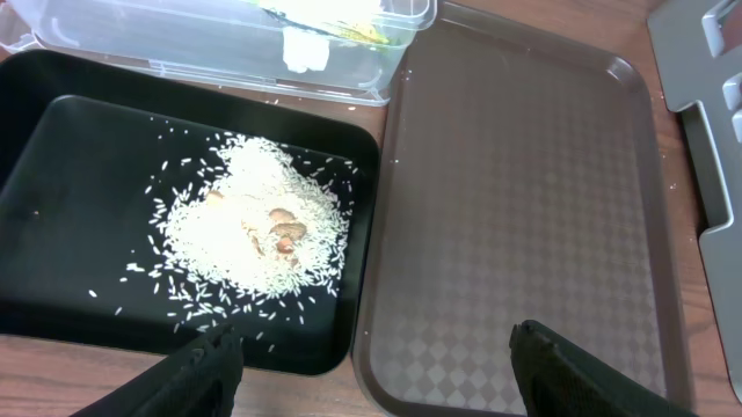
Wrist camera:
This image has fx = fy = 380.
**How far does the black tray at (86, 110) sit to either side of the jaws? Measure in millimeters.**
228 mm to the left, approximately.

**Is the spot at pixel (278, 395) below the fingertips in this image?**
Yes.

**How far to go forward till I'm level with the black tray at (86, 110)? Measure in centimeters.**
Close to 22.8 cm.

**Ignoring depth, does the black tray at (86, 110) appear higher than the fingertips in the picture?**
Yes.

